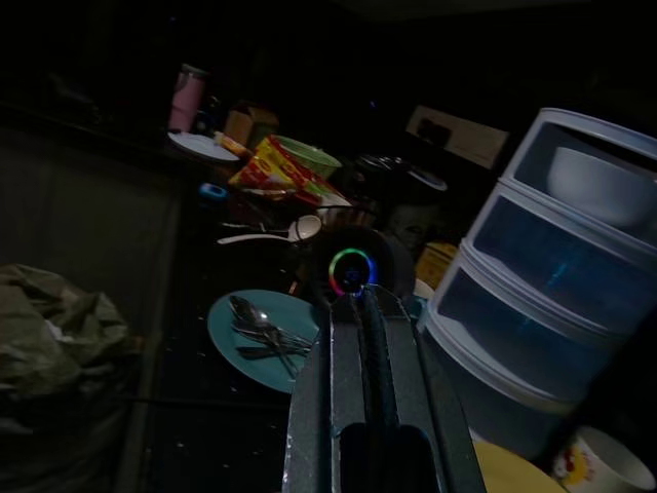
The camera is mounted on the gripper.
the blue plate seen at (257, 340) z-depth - 21.5 inches.
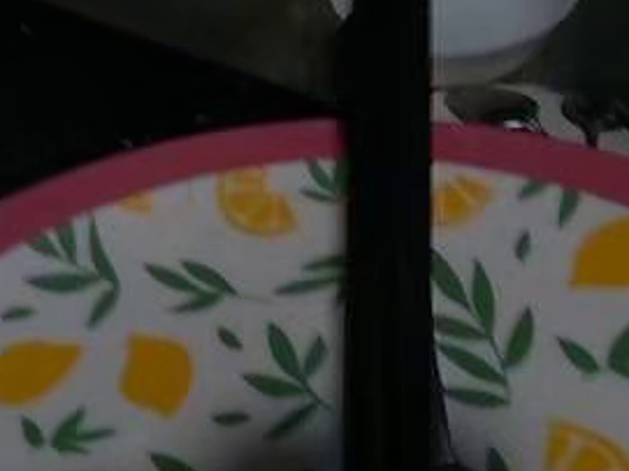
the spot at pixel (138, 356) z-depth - 6.4 inches.
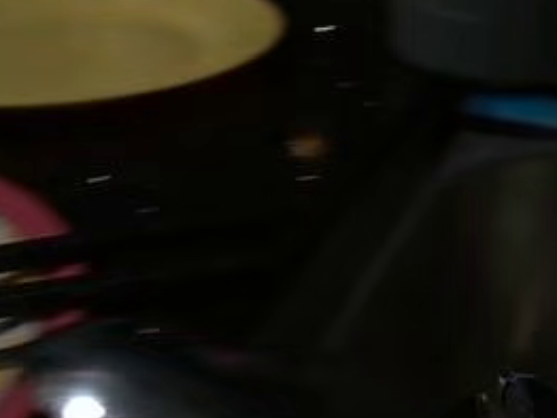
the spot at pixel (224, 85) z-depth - 17.0 inches.
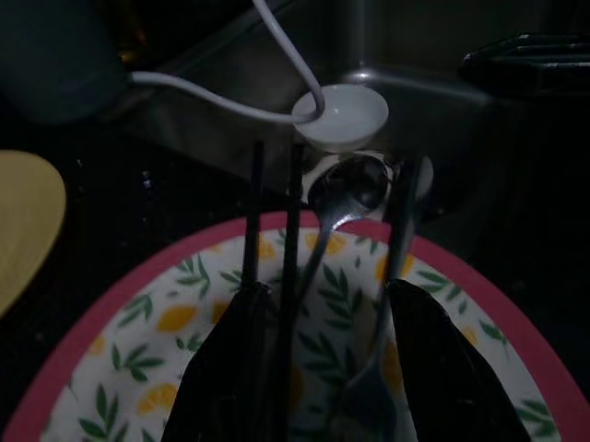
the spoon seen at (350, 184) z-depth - 8.4 inches.
